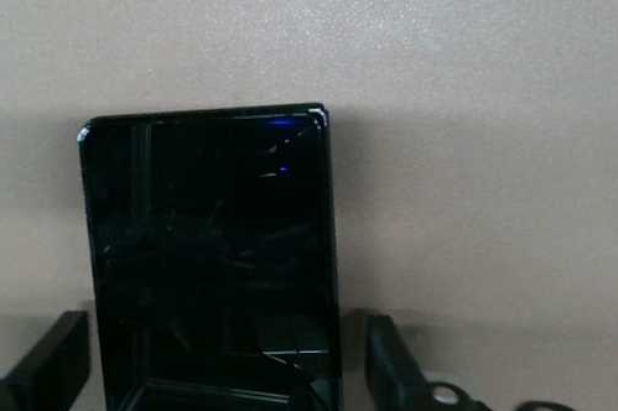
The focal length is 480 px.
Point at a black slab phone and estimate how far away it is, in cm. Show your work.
Position in the image: (209, 203)
Opposite edges: (94, 280), (335, 269)
Span in the image = √((335 − 94)² + (280 − 269)²) = 241 px
Real span ≈ 6.9 cm
Distance = focal length × real span / span in the image = 480 × 6.9 / 241 = 13.7 cm
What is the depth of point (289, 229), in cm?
13.2
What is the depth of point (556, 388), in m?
0.146
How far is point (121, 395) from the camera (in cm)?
14.1
